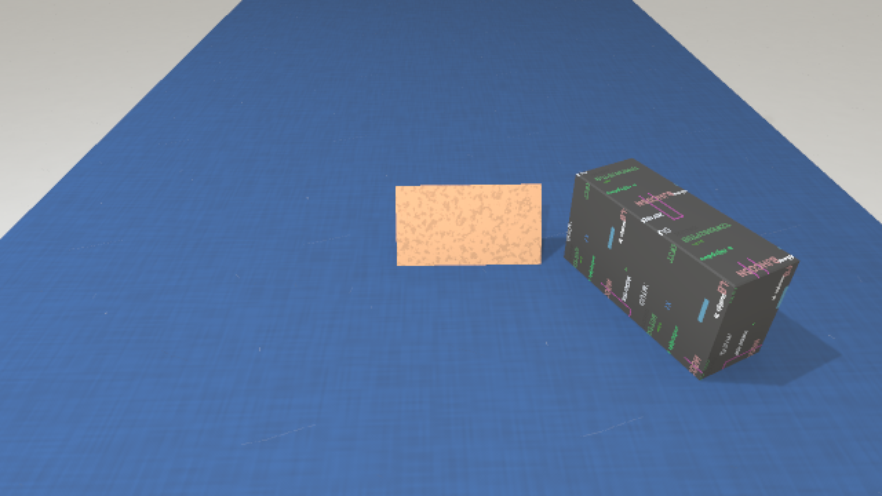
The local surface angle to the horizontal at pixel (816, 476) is 0°.
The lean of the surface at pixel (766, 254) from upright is 90°.
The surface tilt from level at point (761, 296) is 90°.
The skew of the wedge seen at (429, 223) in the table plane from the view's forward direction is 90°.
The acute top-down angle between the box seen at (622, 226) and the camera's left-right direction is 64°.
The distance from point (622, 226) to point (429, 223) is 12 cm.
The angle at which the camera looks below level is 37°.
